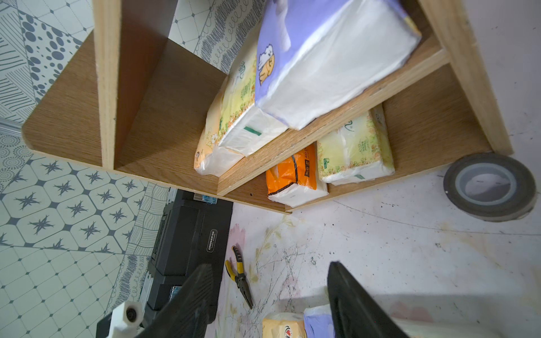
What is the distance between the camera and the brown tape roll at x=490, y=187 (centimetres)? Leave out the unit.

18.8

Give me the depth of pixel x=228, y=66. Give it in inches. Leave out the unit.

21.4

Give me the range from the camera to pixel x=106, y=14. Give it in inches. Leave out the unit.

3.6

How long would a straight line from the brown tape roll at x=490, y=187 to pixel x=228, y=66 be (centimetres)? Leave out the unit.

56.6

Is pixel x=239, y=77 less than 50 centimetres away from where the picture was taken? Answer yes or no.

Yes.

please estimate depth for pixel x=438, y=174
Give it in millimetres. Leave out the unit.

225

